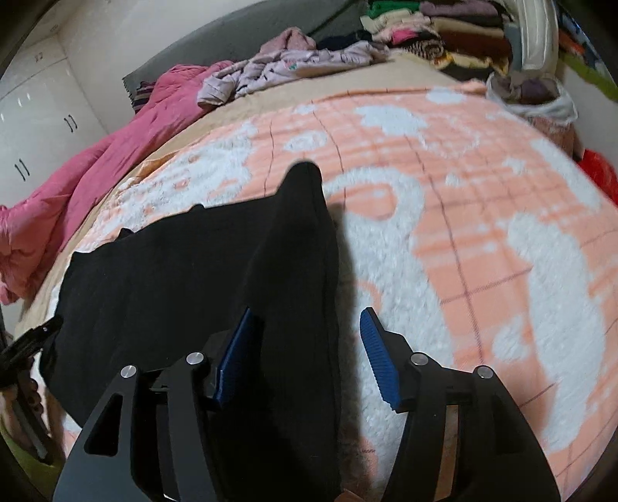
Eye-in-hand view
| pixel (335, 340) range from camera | 11.5 centimetres |
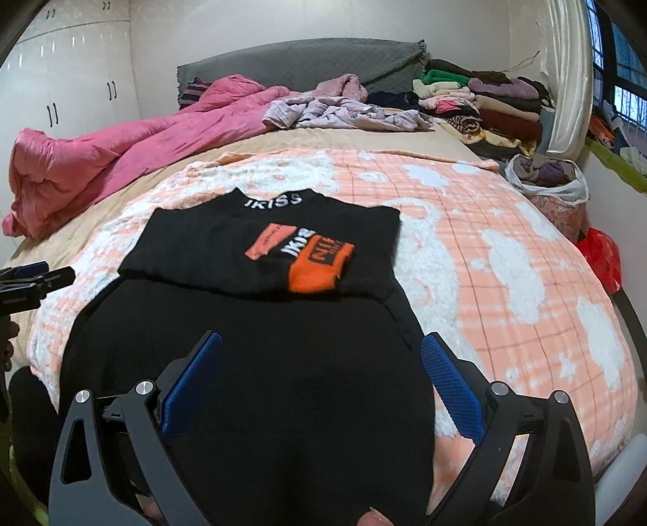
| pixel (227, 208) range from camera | 39.0 centimetres |
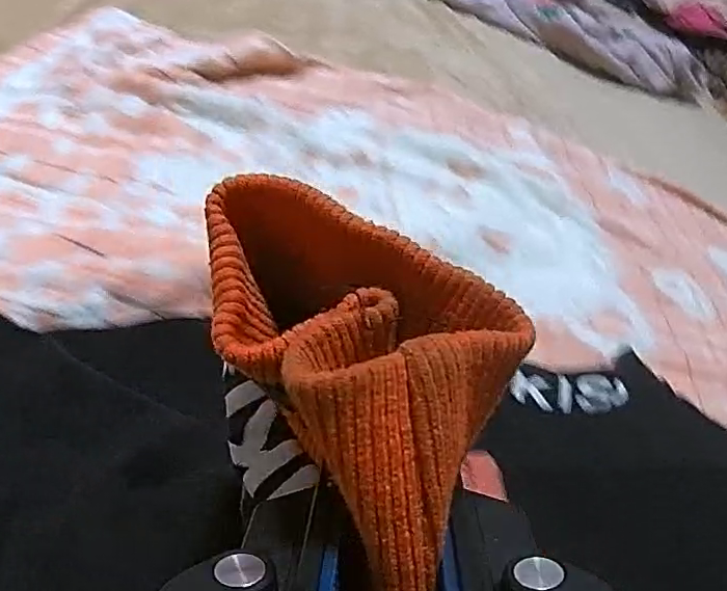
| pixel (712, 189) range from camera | 71.3 centimetres |
